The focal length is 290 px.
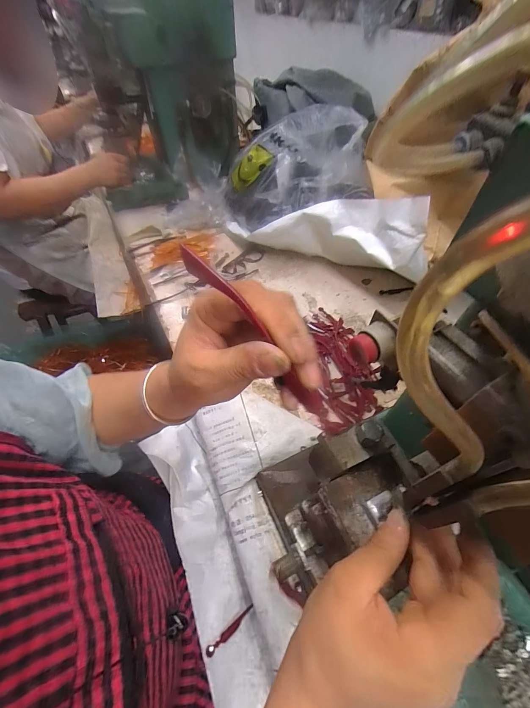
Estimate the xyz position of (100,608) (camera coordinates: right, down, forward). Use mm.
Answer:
(-118, 181, 206)

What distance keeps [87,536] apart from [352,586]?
0.206 meters

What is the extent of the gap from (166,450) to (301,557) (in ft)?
0.854

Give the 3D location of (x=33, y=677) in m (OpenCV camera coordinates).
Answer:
(-0.131, 0.183, 0.163)

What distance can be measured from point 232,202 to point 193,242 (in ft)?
0.463

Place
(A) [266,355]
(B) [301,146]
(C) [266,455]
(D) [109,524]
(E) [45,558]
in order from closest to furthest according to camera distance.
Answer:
(A) [266,355]
(E) [45,558]
(D) [109,524]
(C) [266,455]
(B) [301,146]

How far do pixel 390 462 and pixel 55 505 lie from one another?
277mm

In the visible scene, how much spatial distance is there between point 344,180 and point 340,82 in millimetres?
299

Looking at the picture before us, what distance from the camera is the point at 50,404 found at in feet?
0.891

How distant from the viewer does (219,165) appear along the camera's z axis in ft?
2.796

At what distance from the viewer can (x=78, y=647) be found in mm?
183

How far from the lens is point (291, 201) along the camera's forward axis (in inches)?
25.52

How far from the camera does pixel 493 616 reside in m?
0.138

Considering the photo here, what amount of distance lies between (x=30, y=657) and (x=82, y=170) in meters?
1.003

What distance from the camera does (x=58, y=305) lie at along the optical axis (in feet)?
3.361

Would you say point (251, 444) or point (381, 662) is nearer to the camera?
point (381, 662)

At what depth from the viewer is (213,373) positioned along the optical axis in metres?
0.162

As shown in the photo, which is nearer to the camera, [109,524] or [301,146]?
[109,524]

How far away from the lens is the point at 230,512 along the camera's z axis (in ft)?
1.264

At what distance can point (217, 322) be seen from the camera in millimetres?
172

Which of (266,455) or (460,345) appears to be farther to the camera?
(266,455)

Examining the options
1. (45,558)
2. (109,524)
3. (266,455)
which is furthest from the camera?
(266,455)

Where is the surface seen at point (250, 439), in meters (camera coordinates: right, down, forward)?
(-0.021, 0.126, 0.425)
